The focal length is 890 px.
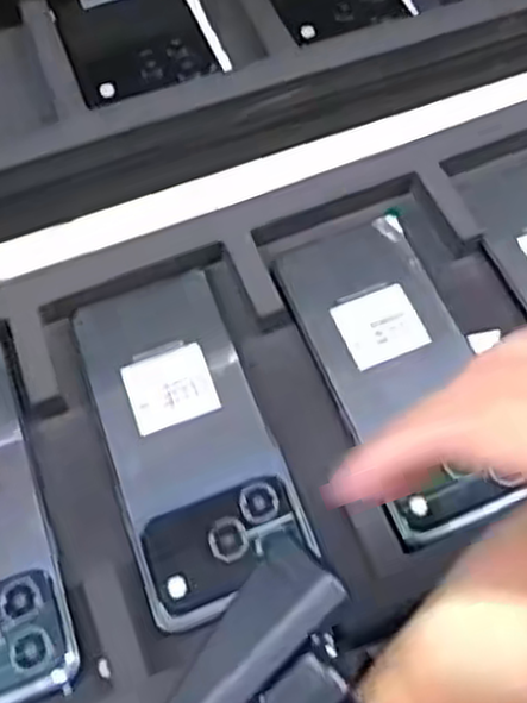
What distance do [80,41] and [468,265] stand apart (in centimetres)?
24.5

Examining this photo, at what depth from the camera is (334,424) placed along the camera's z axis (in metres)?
0.44

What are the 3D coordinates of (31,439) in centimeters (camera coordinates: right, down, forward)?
(-10.9, 3.9, 43.1)

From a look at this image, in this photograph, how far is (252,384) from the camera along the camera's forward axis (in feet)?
1.46

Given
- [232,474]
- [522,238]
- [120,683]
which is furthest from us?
[522,238]

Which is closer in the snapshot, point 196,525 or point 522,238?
point 196,525

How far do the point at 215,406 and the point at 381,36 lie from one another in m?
0.22

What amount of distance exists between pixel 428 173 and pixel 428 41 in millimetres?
75

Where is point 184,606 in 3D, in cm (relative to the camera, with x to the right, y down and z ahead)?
(-3.3, 10.4, 39.7)

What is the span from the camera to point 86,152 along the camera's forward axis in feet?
1.44

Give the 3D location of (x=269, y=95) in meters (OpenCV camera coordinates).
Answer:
(0.003, -0.134, 0.452)

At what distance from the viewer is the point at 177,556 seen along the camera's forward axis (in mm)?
406

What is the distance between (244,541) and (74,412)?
102mm

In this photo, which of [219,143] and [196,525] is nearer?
[196,525]

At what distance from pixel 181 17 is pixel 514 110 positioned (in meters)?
0.21

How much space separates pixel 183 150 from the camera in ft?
1.48

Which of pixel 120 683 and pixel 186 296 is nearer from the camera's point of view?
pixel 120 683

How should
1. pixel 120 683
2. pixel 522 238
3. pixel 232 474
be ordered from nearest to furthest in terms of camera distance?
pixel 120 683 → pixel 232 474 → pixel 522 238

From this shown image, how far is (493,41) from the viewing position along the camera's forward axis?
491mm

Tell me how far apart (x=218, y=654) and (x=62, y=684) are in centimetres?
12.3

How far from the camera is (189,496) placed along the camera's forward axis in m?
0.42

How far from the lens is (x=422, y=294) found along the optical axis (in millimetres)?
464

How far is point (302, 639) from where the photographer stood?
0.29 metres
